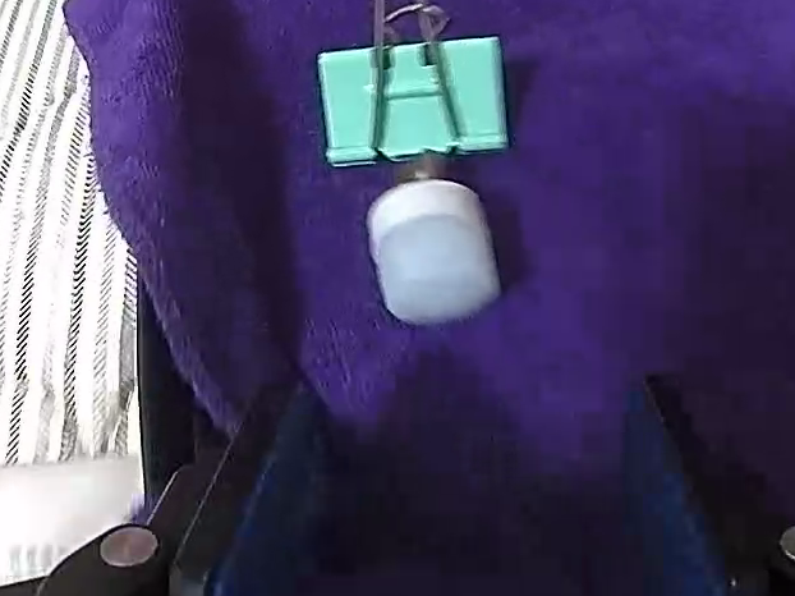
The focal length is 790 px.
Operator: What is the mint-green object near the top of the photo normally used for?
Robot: Holding sheets of paper together
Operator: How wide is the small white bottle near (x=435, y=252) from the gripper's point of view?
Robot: 1.0 in.
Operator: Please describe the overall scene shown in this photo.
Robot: A mint-green binder clip and a small white, rounded cylindrical object rest on a plush purple cloth. Dark gripper fingers with blue inner surfaces extend into view from the bottom, and a striped black-and-white surface is visible along the left side.
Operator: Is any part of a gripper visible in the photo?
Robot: Yes, it is.
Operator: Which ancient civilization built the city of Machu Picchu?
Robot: Machu Picchu was built by the Inca civilization.
